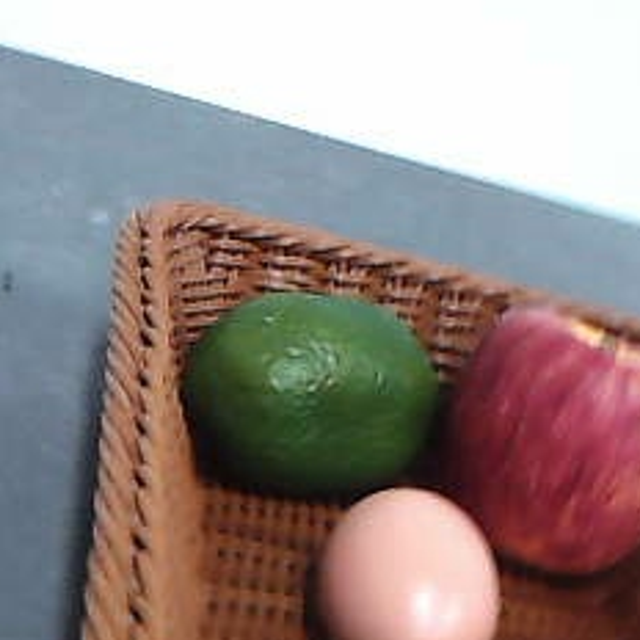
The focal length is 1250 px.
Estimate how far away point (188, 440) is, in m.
0.357
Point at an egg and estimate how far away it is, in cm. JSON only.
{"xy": [404, 566], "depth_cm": 29.4}
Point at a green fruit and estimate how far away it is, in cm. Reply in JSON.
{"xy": [313, 387], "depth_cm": 34.1}
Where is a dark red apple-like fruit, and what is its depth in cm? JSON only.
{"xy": [577, 420], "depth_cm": 34.0}
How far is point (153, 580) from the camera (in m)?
0.234
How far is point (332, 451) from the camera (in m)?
0.351
